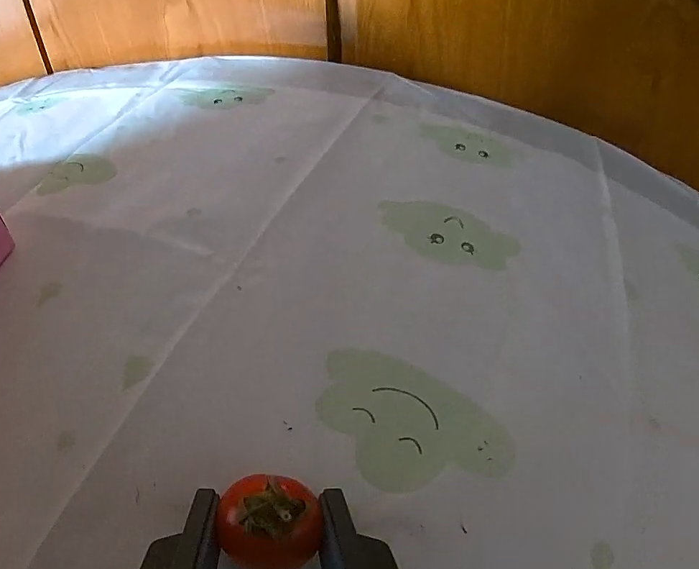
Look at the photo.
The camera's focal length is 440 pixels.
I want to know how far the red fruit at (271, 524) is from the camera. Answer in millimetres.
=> 90 mm.
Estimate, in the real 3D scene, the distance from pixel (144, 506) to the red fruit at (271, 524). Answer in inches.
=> 1.8 in.
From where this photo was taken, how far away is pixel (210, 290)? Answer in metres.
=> 0.164 m.
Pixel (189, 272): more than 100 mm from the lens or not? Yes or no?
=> Yes.
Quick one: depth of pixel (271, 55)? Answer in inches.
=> 14.8 in.
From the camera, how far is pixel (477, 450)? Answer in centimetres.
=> 13.0 cm.
